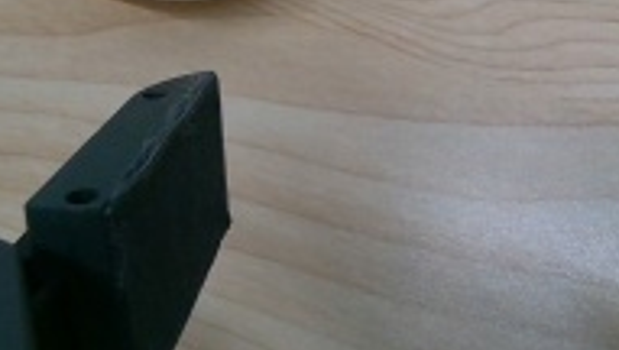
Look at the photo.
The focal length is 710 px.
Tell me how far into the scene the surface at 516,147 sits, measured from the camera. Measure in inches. About 5.4 inches
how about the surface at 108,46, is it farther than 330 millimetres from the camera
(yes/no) No
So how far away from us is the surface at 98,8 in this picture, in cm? About 17.3 centimetres
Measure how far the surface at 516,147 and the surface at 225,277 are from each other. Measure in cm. About 6.1 centimetres
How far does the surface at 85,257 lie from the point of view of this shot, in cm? About 7.2 centimetres
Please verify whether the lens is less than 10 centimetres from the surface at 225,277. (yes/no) No
